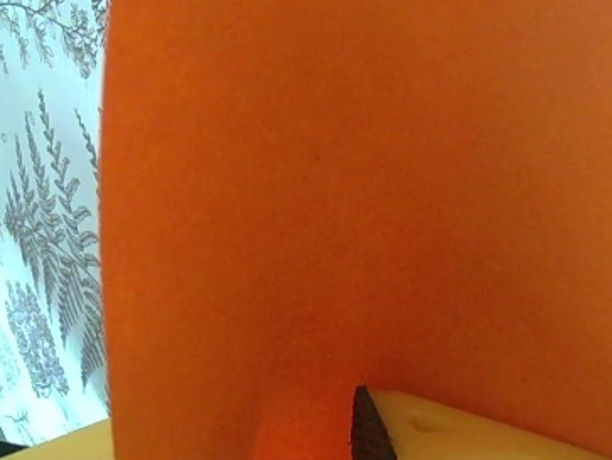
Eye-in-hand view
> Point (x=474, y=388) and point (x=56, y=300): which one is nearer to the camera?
point (x=474, y=388)
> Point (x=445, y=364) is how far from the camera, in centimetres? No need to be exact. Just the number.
9
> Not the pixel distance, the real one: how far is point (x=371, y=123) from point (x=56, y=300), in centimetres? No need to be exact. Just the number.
18
